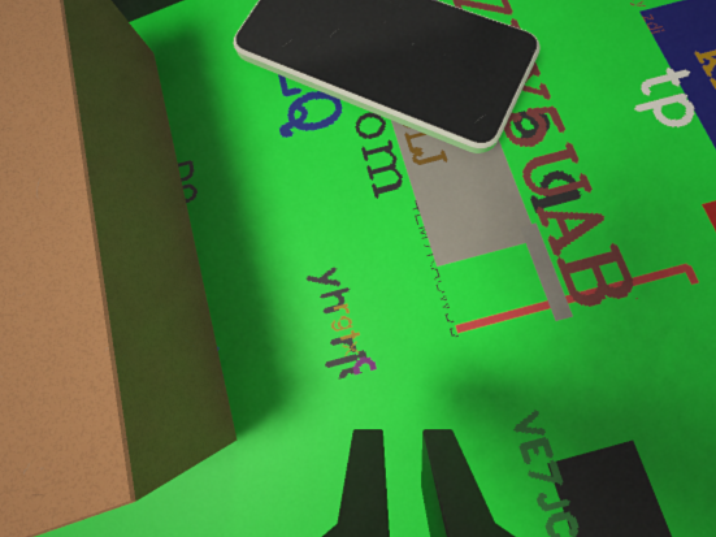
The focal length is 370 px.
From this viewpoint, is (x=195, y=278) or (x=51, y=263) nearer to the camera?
(x=51, y=263)

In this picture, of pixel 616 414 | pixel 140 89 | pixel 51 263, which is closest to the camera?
pixel 51 263

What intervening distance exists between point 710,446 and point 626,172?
0.421 feet

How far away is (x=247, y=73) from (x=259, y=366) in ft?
0.539

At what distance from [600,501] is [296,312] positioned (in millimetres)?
154

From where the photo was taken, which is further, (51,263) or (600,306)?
(600,306)

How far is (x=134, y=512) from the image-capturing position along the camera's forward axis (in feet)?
0.560

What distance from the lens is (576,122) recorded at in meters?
0.191

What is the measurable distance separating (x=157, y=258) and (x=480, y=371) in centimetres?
14.8

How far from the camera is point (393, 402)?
0.170 m

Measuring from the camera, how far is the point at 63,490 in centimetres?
10.7

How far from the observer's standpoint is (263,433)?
0.566ft

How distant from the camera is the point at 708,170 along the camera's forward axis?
0.179 meters

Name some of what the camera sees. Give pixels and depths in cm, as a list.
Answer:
- phone (390, 51): 20.0 cm

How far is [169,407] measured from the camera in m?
0.132

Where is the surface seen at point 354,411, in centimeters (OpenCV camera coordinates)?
(-0.1, 6.5, 17.1)

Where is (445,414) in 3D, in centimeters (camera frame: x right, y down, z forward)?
(3.9, 6.5, 16.7)

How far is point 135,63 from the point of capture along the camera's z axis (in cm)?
19.3
